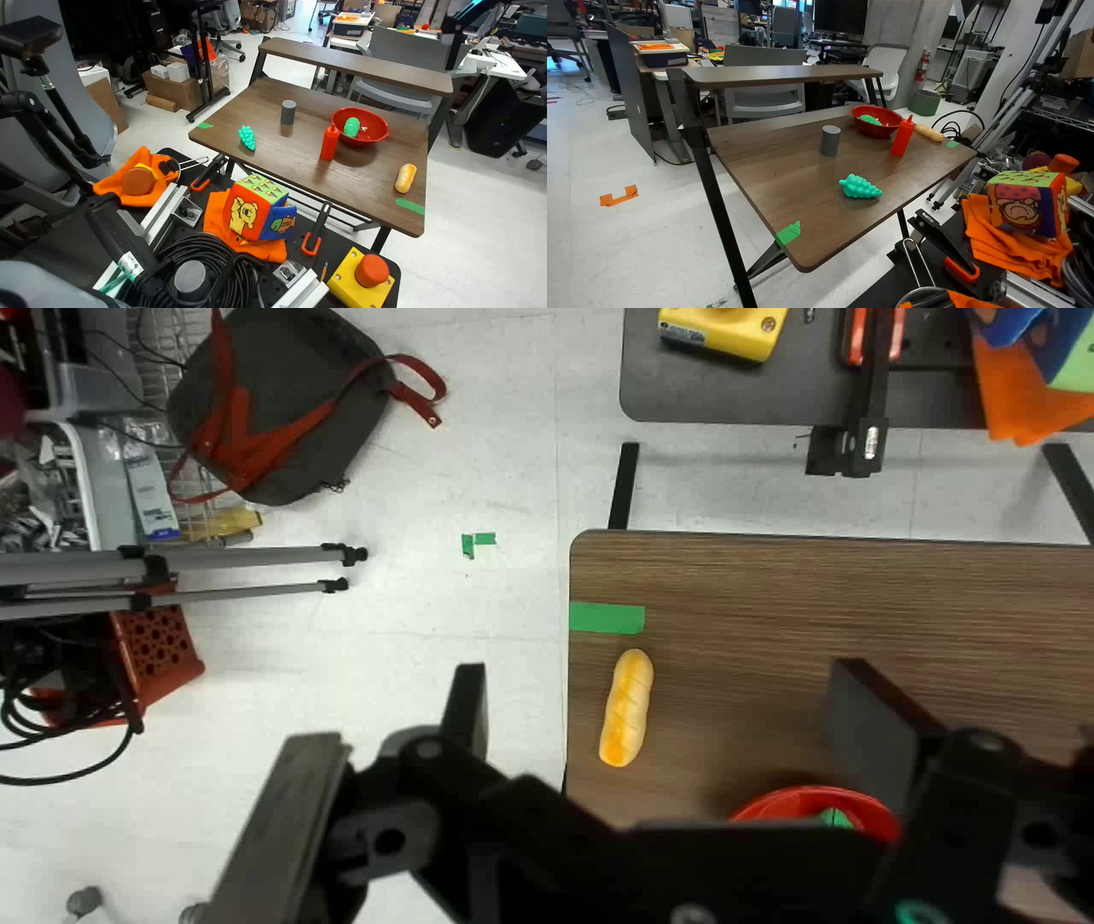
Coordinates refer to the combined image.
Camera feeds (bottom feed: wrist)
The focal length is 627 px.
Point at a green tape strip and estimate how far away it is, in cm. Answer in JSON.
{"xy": [608, 618], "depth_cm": 50.8}
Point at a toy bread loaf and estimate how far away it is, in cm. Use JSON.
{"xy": [626, 705], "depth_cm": 48.7}
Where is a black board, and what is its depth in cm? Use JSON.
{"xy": [725, 392], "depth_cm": 44.5}
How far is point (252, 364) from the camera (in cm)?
115.1
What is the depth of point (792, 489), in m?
1.094
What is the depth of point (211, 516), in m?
1.353
